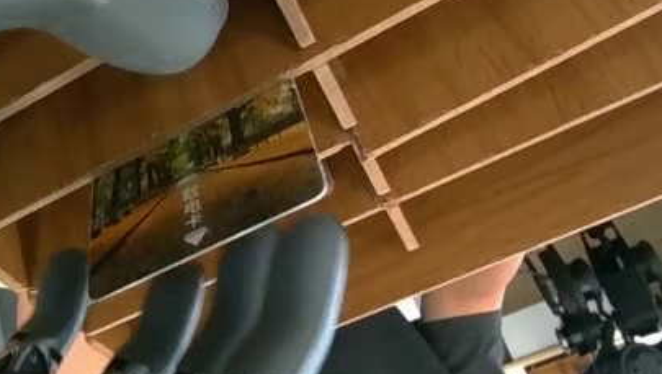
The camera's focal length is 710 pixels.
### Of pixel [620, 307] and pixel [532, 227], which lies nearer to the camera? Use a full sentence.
In the depth comparison of pixel [620, 307] and pixel [532, 227], the closer one is pixel [532, 227].

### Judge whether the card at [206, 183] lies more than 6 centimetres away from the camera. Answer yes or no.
yes

